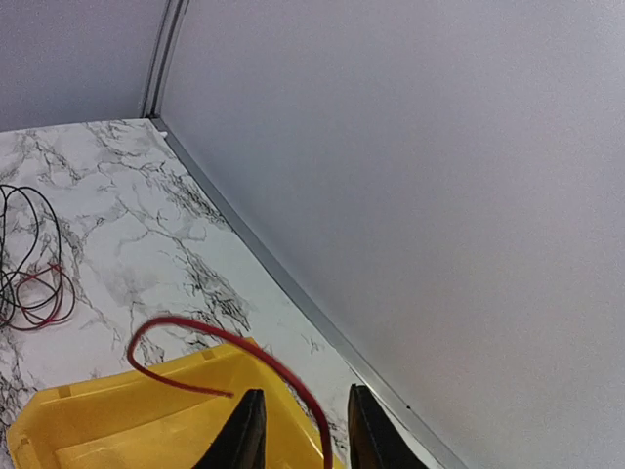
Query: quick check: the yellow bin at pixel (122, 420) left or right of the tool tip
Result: Left.
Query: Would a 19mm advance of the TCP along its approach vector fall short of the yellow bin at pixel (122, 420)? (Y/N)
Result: Y.
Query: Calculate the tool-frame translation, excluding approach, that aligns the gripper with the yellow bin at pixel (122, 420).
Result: Left 118mm, then down 97mm.
